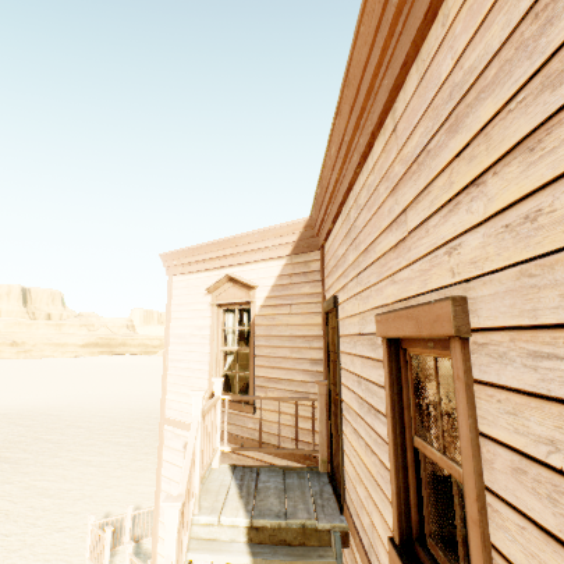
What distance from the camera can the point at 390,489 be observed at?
115 inches

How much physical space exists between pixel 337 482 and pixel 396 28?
491 centimetres

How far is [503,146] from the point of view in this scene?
133 cm

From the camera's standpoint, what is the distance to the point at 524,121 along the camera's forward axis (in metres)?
1.21

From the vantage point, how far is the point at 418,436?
101 inches

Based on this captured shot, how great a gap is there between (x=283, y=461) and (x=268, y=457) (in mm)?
330

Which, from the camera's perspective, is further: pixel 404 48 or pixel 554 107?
pixel 404 48

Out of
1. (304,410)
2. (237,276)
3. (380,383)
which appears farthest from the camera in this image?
(237,276)

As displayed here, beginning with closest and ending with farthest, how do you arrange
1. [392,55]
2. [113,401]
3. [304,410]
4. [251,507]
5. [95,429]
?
[392,55]
[251,507]
[304,410]
[95,429]
[113,401]

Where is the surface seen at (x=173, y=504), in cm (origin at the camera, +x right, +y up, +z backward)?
(-88, -173, -376)

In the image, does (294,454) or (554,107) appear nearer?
(554,107)

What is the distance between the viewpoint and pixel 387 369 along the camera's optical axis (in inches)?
109

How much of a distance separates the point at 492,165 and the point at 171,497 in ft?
11.8

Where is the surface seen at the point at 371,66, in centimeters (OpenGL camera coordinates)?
(52, 128, -253)

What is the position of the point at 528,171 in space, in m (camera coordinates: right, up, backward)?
(0.65, 0.30, -1.21)

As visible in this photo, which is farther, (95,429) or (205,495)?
(95,429)

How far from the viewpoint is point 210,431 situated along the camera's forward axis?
586cm

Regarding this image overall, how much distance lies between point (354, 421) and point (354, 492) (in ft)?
2.09

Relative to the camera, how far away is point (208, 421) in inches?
223

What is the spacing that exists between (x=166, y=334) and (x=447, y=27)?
8.89 m

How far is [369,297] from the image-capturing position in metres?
3.37

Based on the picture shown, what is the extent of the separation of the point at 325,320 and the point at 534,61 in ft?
18.1

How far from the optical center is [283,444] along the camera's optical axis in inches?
280
